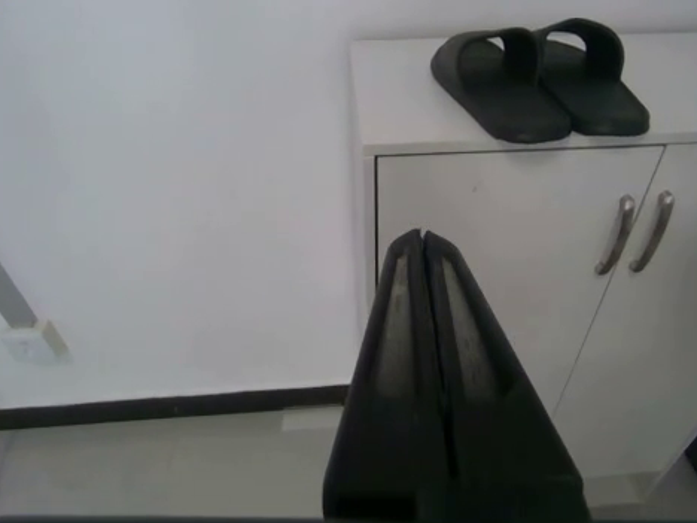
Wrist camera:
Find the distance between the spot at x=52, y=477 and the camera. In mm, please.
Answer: 890 mm
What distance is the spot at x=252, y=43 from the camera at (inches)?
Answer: 22 in
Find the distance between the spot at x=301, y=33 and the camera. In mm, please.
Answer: 555 mm
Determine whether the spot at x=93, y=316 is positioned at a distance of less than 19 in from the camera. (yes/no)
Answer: No
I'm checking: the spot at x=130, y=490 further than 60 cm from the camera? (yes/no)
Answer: Yes
